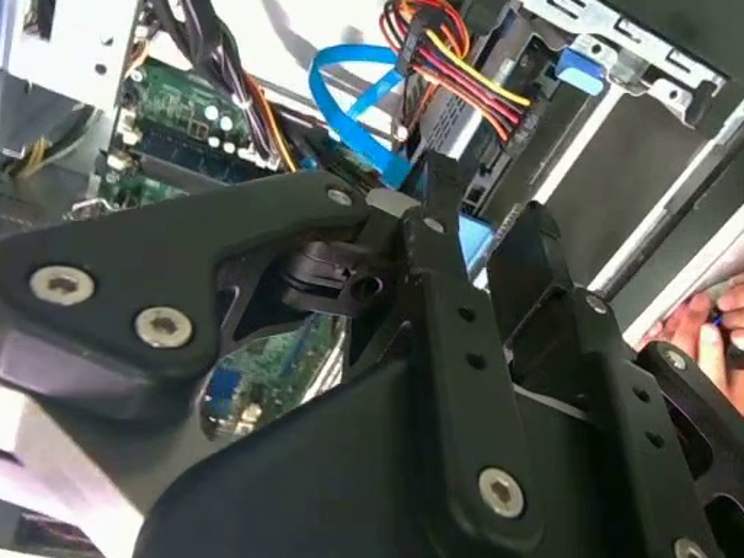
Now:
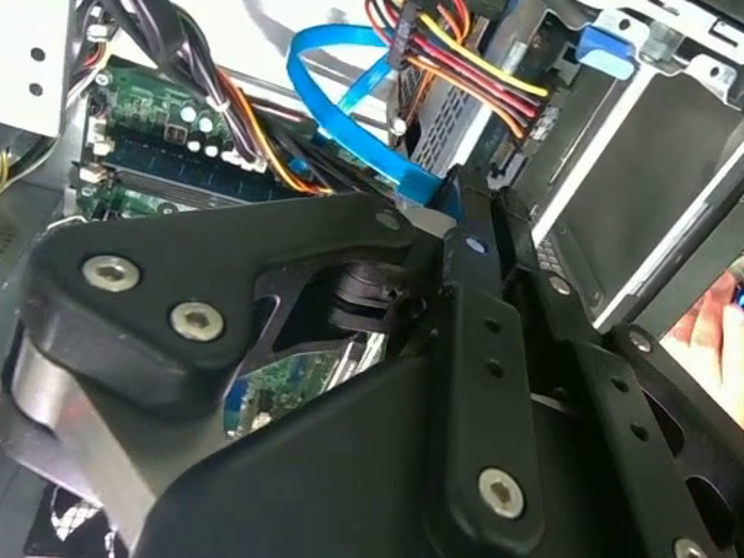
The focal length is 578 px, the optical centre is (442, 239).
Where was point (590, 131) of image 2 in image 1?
[567, 140]
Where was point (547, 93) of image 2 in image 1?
[529, 103]
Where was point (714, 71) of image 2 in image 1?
[673, 94]
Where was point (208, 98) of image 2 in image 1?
[233, 95]
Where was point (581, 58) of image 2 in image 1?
[560, 75]
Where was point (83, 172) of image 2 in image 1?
[111, 158]
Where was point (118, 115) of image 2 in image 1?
[147, 109]
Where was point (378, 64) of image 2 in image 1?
[386, 76]
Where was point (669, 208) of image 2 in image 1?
[636, 215]
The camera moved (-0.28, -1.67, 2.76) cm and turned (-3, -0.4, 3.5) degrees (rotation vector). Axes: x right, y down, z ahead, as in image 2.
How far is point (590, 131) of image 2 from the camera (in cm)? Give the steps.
In image 1: (567, 140)
Lens distortion: small
With the camera's turn undone = (567, 140) rotated by (3, 0.4, -3.5) degrees = (565, 101)
Parallax in y = 101 − 131 = -30 px
Pixels from centre = 101 − 239 = -138 px
Depth = (focal length × move down − pixels from centre × move ahead) / parallax = (578 × (-1.67) − (-138) × 2.76) / (-30) = (-965.26 − (-380.88)) / (-30) = -584.38 / (-30) = 19.5 cm
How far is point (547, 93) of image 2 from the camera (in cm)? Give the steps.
In image 1: (529, 103)
Lens distortion: small
With the camera's turn undone = (529, 103) rotated by (3, 0.4, -3.5) degrees = (525, 65)
Parallax in y = 65 − 93 = -28 px
Pixels from centre = 65 − 239 = -174 px
Depth = (focal length × move down − pixels from centre × move ahead) / parallax = (578 × (-1.67) − (-174) × 2.76) / (-28) = (-965.26 − (-480.24)) / (-28) = -485.02 / (-28) = 17.3 cm
